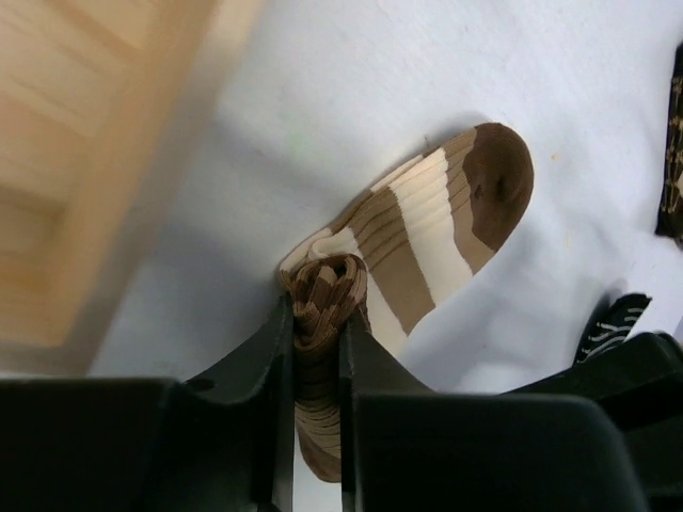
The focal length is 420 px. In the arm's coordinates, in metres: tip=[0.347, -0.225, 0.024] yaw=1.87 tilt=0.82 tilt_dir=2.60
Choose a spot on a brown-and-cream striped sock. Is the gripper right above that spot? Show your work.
Brown-and-cream striped sock: pixel (421, 232)
Spot straight below the gripper: (299, 292)
Offset right in the picture ≈ 0.055 m
Offset up in the picture ≈ 0.018 m
Picture right, in the arm's axes = (cos(yaw), sin(yaw)) = (cos(1.87), sin(1.87)) = (-0.295, 0.956)
Picture up, in the arm's axes = (-sin(yaw), cos(yaw)) = (-0.956, -0.295)
Move = offset right · picture right + offset up · picture up = 0.055 · (-0.295, 0.956) + 0.018 · (-0.956, -0.295) = (-0.033, 0.047) m
Goal = tip + move = (0.347, -0.225) + (-0.033, 0.047) = (0.314, -0.178) m
Length of the move = √((-0.033)² + 0.047²) = 0.057 m
Lined up (within 0.02 m)? 0.057 ≥ 0.02, so no
